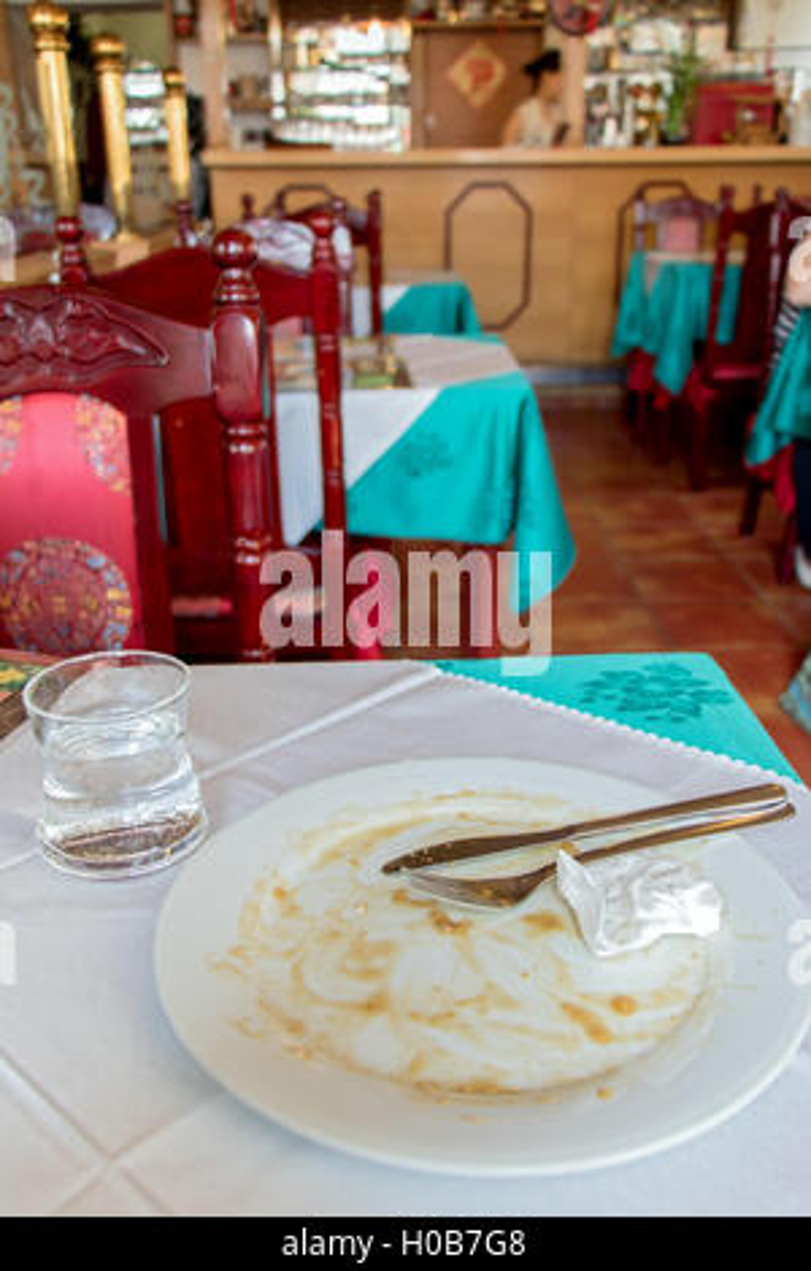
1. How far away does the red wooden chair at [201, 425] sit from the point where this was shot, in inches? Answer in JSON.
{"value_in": 59.8}
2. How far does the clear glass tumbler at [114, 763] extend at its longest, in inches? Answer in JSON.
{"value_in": 3.5}
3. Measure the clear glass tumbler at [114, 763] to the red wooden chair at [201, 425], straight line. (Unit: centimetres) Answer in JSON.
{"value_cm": 84.8}
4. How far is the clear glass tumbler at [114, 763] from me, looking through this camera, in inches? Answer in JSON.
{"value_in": 27.8}
